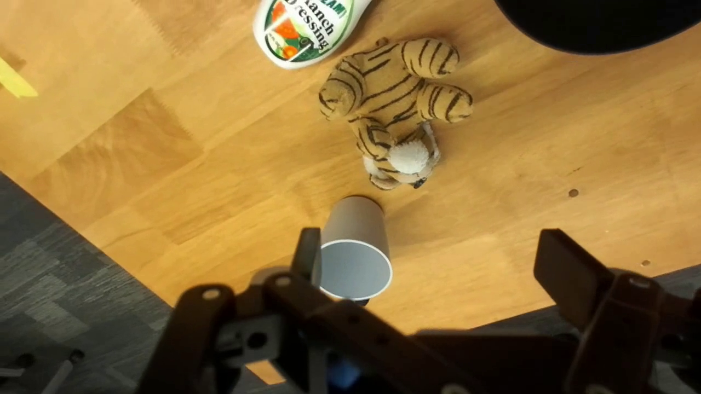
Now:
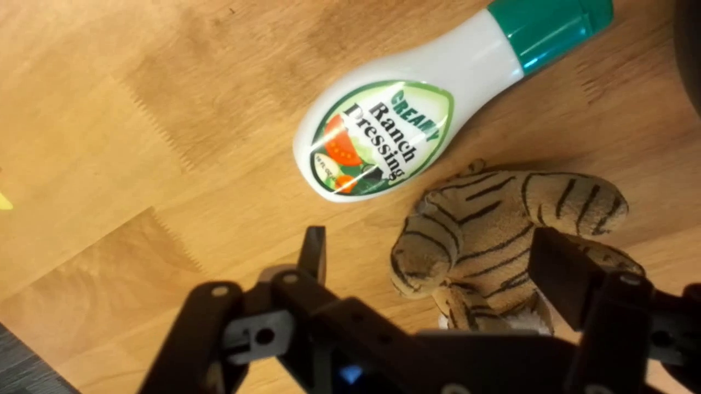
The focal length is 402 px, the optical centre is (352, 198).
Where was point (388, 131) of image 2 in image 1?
[313, 12]
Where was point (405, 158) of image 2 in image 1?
[327, 32]
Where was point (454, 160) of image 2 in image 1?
[367, 39]
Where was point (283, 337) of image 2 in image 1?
on the gripper
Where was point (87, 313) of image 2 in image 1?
[105, 182]
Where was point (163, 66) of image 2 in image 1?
out of view
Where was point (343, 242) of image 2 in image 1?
[296, 107]
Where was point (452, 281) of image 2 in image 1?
[361, 116]
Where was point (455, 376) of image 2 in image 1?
on the gripper
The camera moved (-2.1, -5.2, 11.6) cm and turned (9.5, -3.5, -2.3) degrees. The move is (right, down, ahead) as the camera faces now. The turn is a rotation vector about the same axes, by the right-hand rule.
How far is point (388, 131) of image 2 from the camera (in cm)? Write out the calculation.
Same point in image 1: (313, 12)
Lens distortion: small
Corrected for the turn = (313, 12) rotated by (-9.5, 3.5, 2.3) degrees = (345, 87)
Disparity in y = 87 - 131 = -44 px
Pixels from centre = 87 - 198 = -111 px
Depth = (focal length · move down - pixels from centre · move ahead) / disparity = (402 · (-5.2) - (-111) · 11.6) / (-44) = (-2090.4 - (-1287.6)) / (-44) = -802.8 / (-44) = 18.2 cm
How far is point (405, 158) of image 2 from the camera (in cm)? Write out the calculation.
Same point in image 1: (327, 32)
Lens distortion: small
Corrected for the turn = (327, 32) rotated by (-9.5, 3.5, 2.3) degrees = (357, 105)
Disparity in y = 105 - 158 = -53 px
Pixels from centre = 105 - 198 = -93 px
Depth = (focal length · move down - pixels from centre · move ahead) / disparity = (402 · (-5.2) - (-93) · 11.6) / (-53) = (-2090.4 - (-1078.8)) / (-53) = -1011.6 / (-53) = 19.1 cm
